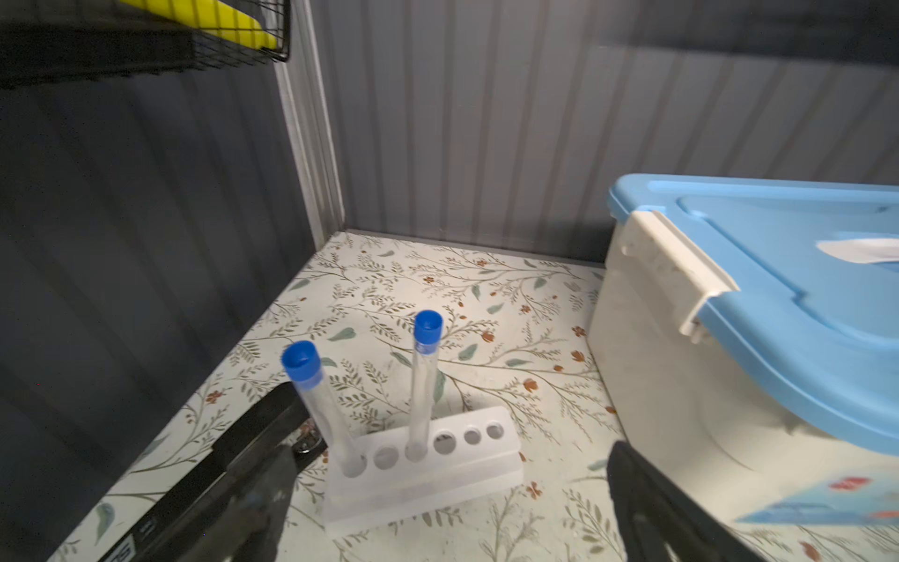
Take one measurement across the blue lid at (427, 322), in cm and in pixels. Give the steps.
Physical size ≈ 1.7 cm
Edge pixels: (426, 344), (429, 310)
Apparent size = √((429 − 426)² + (344 − 310)²) = 34 px
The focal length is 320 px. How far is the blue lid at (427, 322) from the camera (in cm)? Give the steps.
Depth = focal length × physical size ÷ apparent size = 320 × 1.7 ÷ 34 = 16.0 cm
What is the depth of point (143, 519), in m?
0.199
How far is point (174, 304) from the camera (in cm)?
32.4
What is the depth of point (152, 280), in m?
0.300
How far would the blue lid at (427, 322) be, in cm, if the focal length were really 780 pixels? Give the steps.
Depth = focal length × physical size ÷ apparent size = 780 × 1.7 ÷ 34 = 39.0 cm
